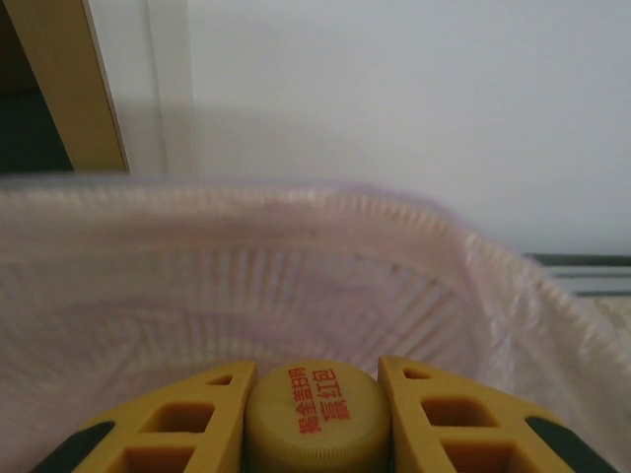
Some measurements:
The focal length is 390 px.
(1) depth of the spot at <601, 272>
(in inches) Number only.
Solution: 21.8
(2) What's the depth of the spot at <532, 96> in this frame? (in inches) Number only.
Solution: 13.6
(3) depth from camera for the spot at <223, 410>
(in inches) Number only.
Solution: 2.7
(4) Tell me the distance from the viewpoint to the spot at <527, 140>. (in inches) Number only.
Solution: 15.4
(5) Work out whether the spot at <150, 14> or the spot at <344, 178> is the more distant one.
Solution: spot at <344, 178>
(6) how far is it the spot at <344, 178> to the spot at <150, 14>
(in inches) Number only.
Solution: 9.1
(7) I'd like the distance from the camera to the spot at <560, 93>. (in inches) Number only.
Solution: 13.6
